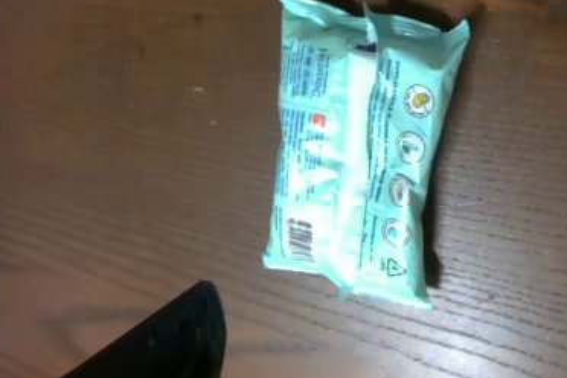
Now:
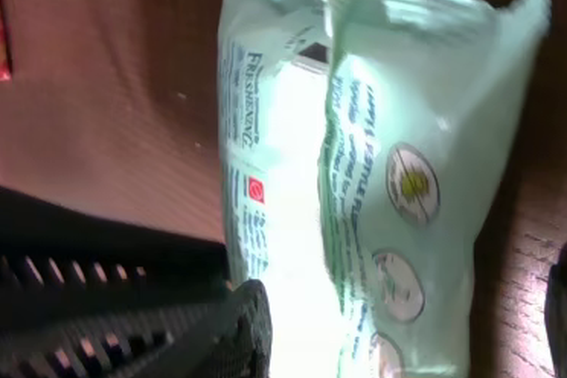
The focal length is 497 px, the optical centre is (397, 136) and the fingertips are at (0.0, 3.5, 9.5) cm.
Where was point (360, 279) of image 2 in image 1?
[384, 155]
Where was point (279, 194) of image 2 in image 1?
[333, 124]
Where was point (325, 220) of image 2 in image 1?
[368, 128]
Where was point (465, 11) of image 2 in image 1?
[430, 31]
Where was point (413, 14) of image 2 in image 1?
[408, 32]
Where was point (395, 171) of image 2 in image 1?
[410, 97]
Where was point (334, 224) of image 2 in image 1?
[371, 129]
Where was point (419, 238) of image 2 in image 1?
[422, 123]
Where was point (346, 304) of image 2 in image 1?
[371, 172]
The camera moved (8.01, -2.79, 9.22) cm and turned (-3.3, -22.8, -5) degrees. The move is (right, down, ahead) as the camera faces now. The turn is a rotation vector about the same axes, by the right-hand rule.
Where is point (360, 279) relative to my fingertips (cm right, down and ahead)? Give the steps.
Match in image 1: (384, 155)
Lens distortion: small
Corrected for the turn = (384, 155) rotated by (3.3, 22.8, 5) degrees = (590, 134)
Disparity in x = 590 - 360 = 230 px
Pixels from centre = 590 - 397 = 193 px
Depth = (focal length × move right - pixels from centre × move ahead) / disparity = (497 × 8.01 - 193 × 9.22) / 230 = (3980.97 - 1779.46) / 230 = 2201.51 / 230 = 9.6 cm
Right of the camera = (x - centre x) × depth / focal length = (360 - 397) × 9.6 / 497 = -0.7 cm
Down from the camera = (y - centre y) × depth / focal length = (279 - 136) × 9.6 / 497 = 2.8 cm
Offset = (right, down, depth) - fingertips = (-0.7, 2.8, 9.6) - (0.0, 3.5, 9.5) = (-0.7, -0.7, 0.1) cm
Between the fingers? yes
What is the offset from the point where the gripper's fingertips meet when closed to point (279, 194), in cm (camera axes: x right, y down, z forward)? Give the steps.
Match in image 1: (333, 124)
Lens distortion: small
Corrected for the turn = (333, 124) rotated by (3.3, 22.8, 5) degrees = (537, 97)
Disparity in x = 537 - 279 = 258 px
Pixels from centre = 537 - 397 = 140 px
Depth = (focal length × move right - pixels from centre × move ahead) / disparity = (497 × 8.01 - 140 × 9.22) / 258 = (3980.97 - 1290.8) / 258 = 2690.17 / 258 = 10.4 cm
Right of the camera = (x - centre x) × depth / focal length = (279 - 397) × 10.4 / 497 = -2.5 cm
Down from the camera = (y - centre y) × depth / focal length = (194 - 136) × 10.4 / 497 = 1.2 cm
Offset = (right, down, depth) - fingertips = (-2.5, 1.2, 10.4) - (0.0, 3.5, 9.5) = (-2.5, -2.3, 0.9) cm
Between the fingers? no
